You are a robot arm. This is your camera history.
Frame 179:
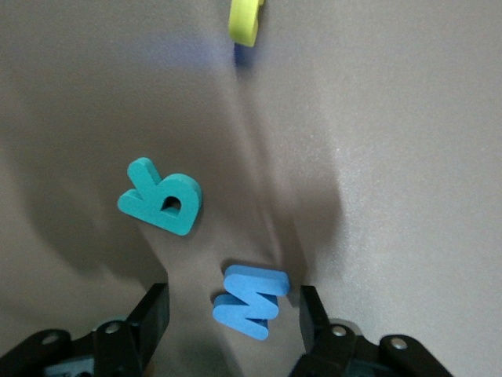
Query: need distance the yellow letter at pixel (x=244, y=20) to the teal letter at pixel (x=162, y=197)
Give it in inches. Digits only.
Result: 3.0
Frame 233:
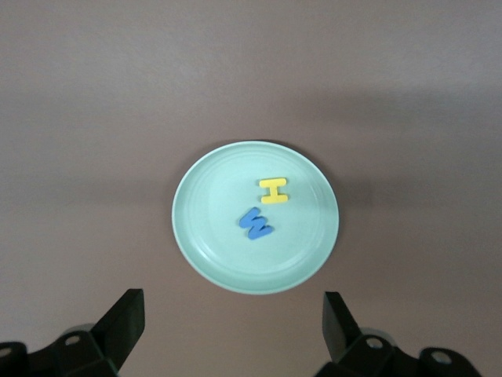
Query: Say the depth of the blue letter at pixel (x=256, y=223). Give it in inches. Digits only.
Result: 15.0
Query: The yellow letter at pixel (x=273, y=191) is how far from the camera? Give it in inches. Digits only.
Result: 14.4
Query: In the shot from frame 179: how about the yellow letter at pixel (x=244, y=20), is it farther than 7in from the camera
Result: no
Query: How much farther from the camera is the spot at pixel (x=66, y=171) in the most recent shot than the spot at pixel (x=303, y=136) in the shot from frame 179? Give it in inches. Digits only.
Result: 10.1
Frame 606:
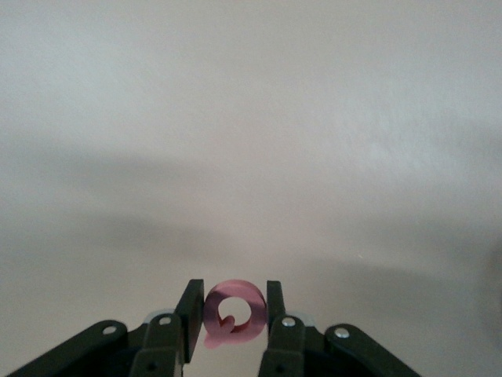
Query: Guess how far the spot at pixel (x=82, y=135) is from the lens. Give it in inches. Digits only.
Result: 12.5
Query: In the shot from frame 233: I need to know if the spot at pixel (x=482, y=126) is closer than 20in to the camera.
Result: yes
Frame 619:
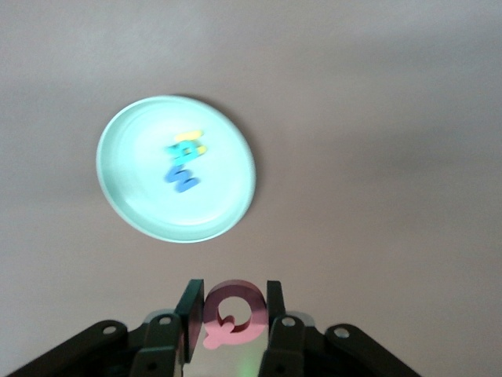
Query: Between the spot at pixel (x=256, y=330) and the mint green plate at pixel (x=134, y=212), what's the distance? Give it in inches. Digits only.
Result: 12.7
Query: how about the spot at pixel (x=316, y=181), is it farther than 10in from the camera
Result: yes
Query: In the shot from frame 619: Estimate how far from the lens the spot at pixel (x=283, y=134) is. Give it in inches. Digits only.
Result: 15.0
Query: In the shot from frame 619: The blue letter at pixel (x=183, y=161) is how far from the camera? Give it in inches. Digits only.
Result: 15.4
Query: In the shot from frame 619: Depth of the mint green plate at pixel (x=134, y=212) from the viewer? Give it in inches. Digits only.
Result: 16.6
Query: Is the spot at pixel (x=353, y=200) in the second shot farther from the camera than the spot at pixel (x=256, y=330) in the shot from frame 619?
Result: yes
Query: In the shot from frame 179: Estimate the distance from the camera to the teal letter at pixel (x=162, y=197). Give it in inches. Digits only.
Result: 5.2
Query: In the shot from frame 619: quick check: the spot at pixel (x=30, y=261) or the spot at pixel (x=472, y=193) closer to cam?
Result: spot at pixel (x=472, y=193)
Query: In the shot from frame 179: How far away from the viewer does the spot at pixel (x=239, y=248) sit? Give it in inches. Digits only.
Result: 5.8
